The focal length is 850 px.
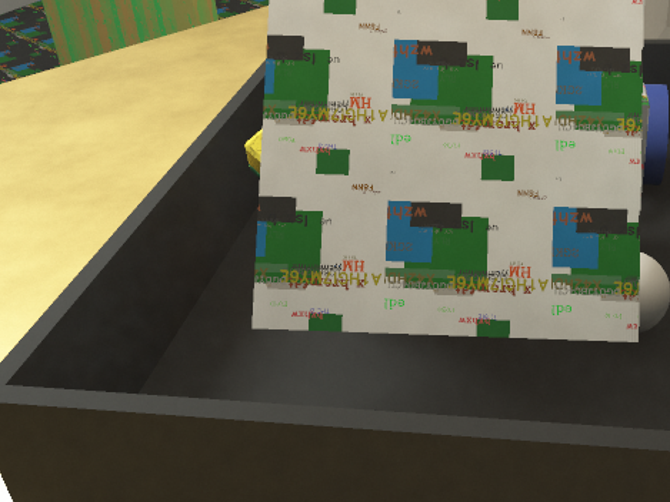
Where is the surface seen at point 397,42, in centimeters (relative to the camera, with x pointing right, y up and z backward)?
(2.8, 9.3, -37.9)

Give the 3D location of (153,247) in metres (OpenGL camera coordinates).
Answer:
(-0.089, 0.002, -0.436)

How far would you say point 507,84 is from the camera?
14.64 inches

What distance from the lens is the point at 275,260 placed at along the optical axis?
1.232 ft

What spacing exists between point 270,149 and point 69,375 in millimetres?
127

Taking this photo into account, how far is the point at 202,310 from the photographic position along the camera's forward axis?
0.48 metres

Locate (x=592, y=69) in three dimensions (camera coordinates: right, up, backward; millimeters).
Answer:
(113, 81, -369)

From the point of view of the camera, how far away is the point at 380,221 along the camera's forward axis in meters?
0.37

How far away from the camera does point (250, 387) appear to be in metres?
0.42

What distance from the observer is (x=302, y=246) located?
375mm

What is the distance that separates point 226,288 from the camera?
0.50m

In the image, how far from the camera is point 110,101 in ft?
2.54

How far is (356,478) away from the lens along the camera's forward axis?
0.30 m
